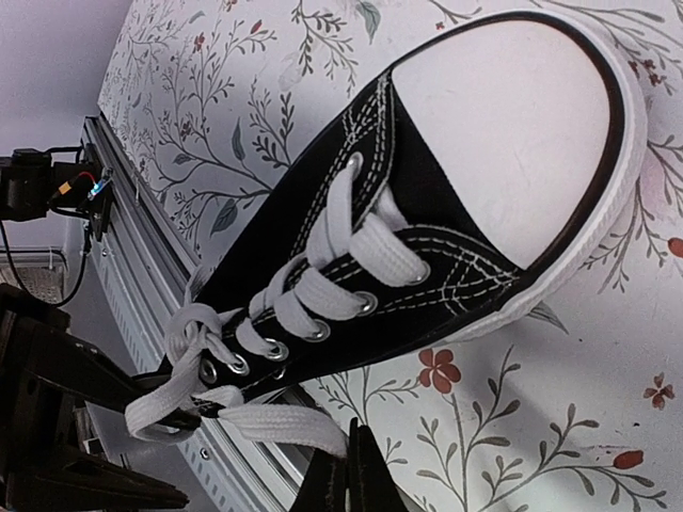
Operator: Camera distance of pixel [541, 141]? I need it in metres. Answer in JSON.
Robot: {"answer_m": 0.067}
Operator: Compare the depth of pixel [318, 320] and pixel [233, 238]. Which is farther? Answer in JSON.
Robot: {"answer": "pixel [233, 238]"}
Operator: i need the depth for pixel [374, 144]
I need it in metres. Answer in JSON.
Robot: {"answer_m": 0.097}
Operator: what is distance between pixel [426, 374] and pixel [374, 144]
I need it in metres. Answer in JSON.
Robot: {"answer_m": 0.087}
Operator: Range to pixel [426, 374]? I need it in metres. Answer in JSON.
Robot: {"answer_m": 0.131}
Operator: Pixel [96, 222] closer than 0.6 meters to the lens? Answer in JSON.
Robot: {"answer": true}
